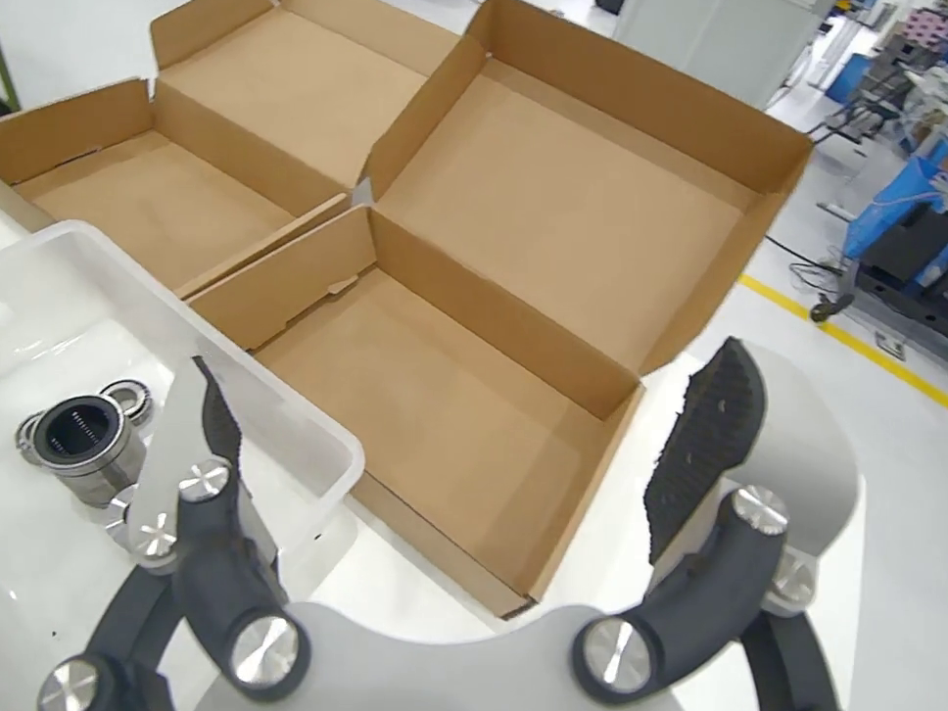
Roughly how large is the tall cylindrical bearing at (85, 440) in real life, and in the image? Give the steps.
Physical size ≈ 6.7 cm
Edges: (57, 404), (122, 489)
Size in the image = √((122 - 57)² + (489 - 404)²) = 107 px
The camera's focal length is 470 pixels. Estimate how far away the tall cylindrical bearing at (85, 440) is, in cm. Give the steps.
Depth = focal length · physical size / size in the image = 470 · 6.7 / 107 = 29.4 cm
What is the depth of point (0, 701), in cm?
23.3
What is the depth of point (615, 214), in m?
0.424
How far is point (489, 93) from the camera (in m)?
0.467
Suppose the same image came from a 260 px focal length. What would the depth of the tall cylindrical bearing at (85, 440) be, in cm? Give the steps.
Depth = focal length · physical size / size in the image = 260 · 6.7 / 107 = 16.3 cm
